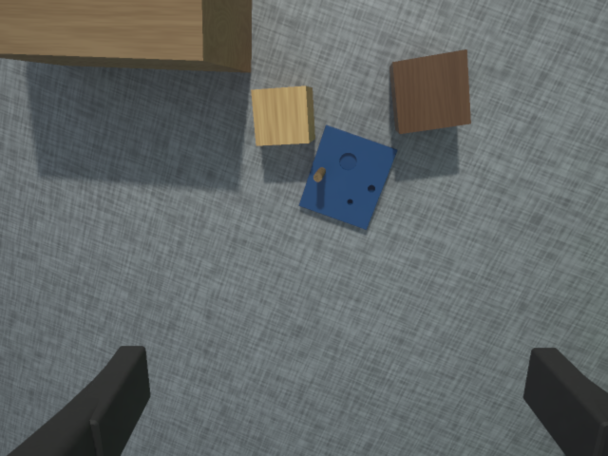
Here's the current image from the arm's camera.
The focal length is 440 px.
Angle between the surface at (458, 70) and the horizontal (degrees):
0
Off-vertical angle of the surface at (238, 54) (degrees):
0
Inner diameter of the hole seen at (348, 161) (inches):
0.6
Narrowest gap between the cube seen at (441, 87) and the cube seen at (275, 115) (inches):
2.4
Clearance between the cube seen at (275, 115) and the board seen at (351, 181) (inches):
0.2
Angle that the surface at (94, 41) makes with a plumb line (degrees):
90
